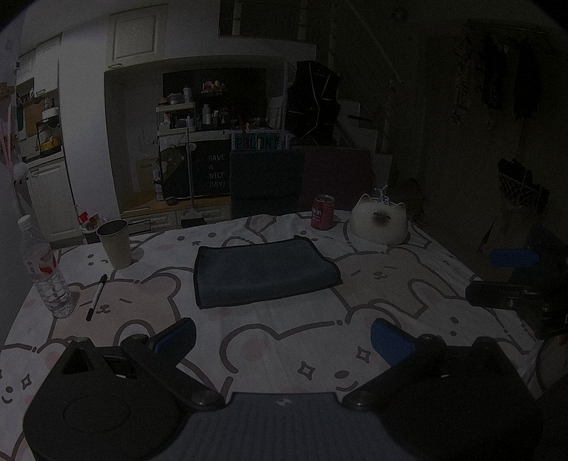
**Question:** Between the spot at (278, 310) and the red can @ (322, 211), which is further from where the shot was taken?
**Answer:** Between the red can @ (322, 211) and the spot at (278, 310), the greater distance from the camera belongs to the red can @ (322, 211).

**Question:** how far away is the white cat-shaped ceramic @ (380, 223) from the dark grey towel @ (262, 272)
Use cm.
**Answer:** Measured point to point, the dark grey towel @ (262, 272) and the white cat-shaped ceramic @ (380, 223) are 34.9 cm apart.

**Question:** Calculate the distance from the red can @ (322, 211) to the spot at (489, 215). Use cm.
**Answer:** distance from the red can @ (322, 211) to the spot at (489, 215) is roughly 229.5 cm

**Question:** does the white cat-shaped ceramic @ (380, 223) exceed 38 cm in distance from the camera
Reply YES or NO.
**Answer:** YES.

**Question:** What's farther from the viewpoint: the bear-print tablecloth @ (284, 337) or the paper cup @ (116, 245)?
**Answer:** Between the bear-print tablecloth @ (284, 337) and the paper cup @ (116, 245), the greater distance from the camera belongs to the paper cup.

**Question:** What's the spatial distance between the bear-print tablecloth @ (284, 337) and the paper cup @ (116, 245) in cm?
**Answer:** The actual distance between the bear-print tablecloth @ (284, 337) and the paper cup @ (116, 245) is close to 42.4 cm.

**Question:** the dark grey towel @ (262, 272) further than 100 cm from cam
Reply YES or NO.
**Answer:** NO.

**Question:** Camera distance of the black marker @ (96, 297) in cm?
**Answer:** The black marker @ (96, 297) lies at roughly 46.0 cm from the camera.

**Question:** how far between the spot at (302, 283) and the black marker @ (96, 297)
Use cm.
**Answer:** The spot at (302, 283) and the black marker @ (96, 297) sit about 44.4 cm from each other.

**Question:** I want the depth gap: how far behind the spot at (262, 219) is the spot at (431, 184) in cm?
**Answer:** The depth of the spot at (431, 184) exceeds that of the spot at (262, 219) by 193.7 cm.

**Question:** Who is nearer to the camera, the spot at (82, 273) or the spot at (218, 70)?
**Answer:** Between the spot at (82, 273) and the spot at (218, 70), the one that comes first in depth is the spot at (82, 273).

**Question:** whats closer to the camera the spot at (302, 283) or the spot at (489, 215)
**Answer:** Comparing the spot at (302, 283) with the spot at (489, 215), the nearer to the camera is the spot at (302, 283).

